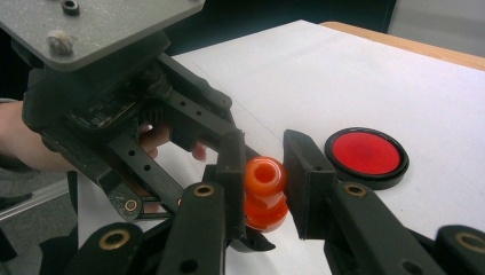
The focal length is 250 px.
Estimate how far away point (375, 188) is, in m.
0.202
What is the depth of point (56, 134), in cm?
10.7
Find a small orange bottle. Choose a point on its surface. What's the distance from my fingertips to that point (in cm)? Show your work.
Where the fingertips would meet: pixel (261, 151), depth ≈ 11.2 cm
Small orange bottle: pixel (264, 180), depth ≈ 9.5 cm
Forward = object depth − fingertip depth = 9.5 − 11.2 = -1.7 cm
Right of the fingertips ≈ 0.0 cm
Down from the fingertips ≈ 1.0 cm
Straight-line distance = √(forward² + right² + down²) = √((-1.7)² + 0.0² + 1.0²) = 2.0 cm
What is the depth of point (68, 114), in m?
0.109
